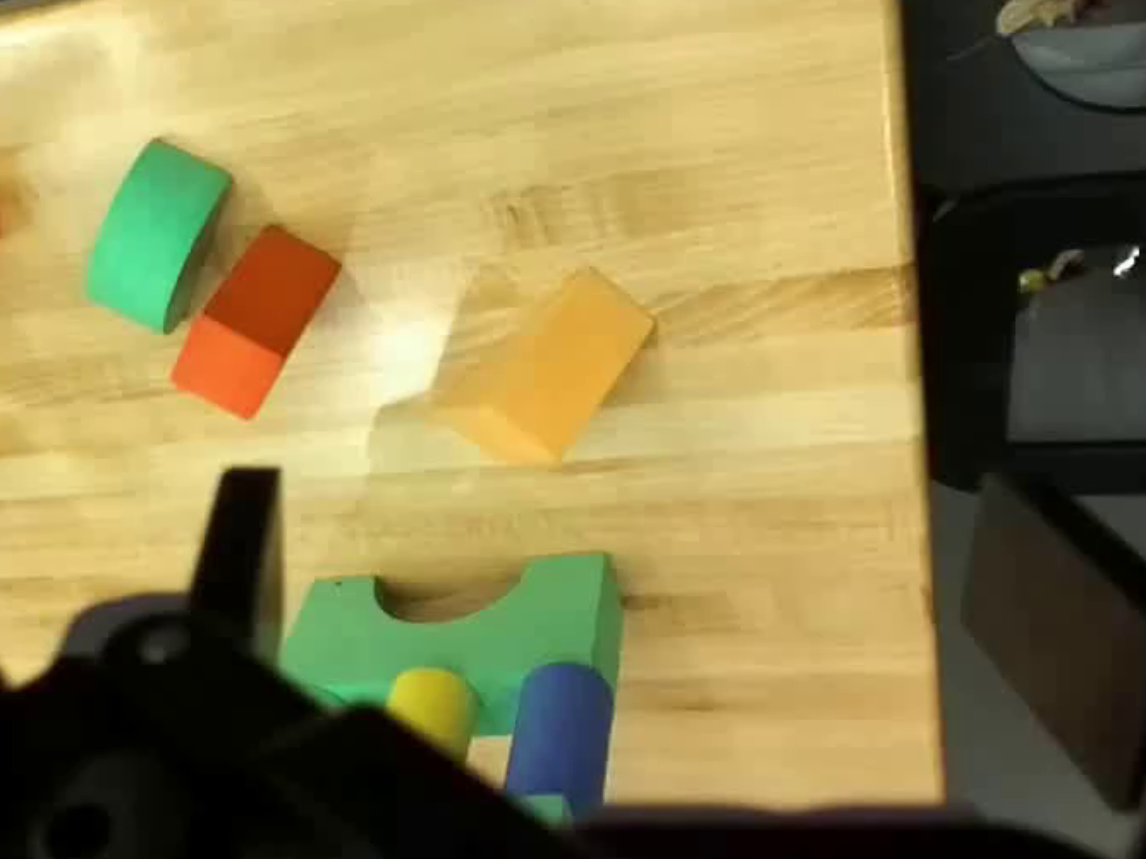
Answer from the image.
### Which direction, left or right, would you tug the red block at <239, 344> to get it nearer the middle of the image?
Right.

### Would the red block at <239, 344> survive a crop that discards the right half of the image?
Yes.

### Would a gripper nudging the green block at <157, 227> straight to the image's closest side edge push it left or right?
Left.

